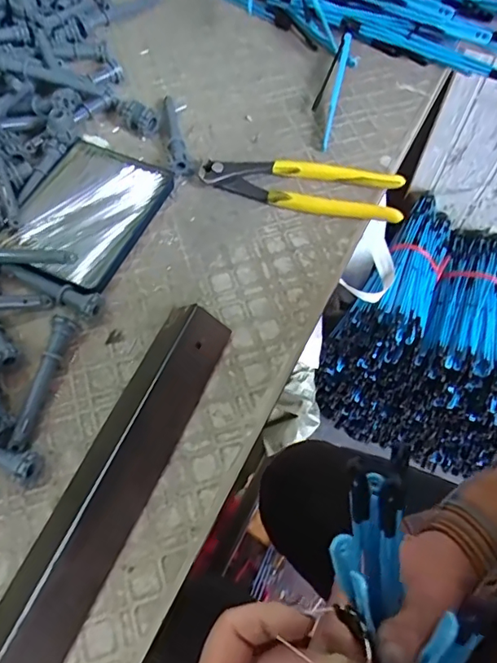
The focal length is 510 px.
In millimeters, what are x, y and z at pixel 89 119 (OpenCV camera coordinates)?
(-145, -194, 466)

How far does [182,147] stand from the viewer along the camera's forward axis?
44.3cm

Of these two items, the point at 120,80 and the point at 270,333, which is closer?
the point at 270,333

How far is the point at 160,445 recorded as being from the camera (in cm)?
32.2

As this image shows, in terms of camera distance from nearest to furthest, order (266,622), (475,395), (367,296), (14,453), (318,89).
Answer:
(266,622), (14,453), (318,89), (367,296), (475,395)

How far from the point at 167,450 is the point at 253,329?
0.105 m

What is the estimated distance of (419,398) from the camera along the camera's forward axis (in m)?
0.889

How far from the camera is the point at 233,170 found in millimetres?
427

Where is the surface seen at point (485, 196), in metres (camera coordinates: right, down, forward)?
(0.401, -0.228, 0.866)

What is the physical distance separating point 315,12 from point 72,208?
1.010 ft

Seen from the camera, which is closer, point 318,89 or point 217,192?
point 217,192

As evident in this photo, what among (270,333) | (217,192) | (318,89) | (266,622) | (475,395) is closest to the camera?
(266,622)

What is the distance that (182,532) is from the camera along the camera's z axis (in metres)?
0.305

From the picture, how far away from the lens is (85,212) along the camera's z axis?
42.6cm

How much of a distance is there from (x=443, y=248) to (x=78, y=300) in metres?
0.691

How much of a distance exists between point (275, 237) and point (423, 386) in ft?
1.791

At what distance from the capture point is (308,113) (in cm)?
47.0

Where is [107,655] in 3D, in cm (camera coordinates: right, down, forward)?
(-7.6, 17.5, 27.5)

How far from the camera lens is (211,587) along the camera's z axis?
487 millimetres

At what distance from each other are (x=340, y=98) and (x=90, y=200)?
24.8 centimetres

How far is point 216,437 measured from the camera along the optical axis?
332 mm

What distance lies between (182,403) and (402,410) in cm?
69.8

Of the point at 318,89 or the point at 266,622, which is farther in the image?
the point at 318,89
